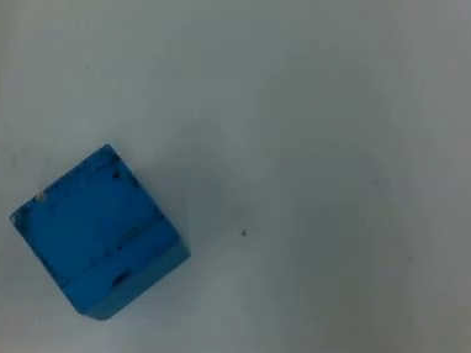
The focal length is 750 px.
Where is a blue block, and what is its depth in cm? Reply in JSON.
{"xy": [95, 228], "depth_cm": 29.0}
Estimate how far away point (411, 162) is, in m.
0.337
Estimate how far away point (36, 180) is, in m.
0.347
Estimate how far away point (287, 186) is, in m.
0.339
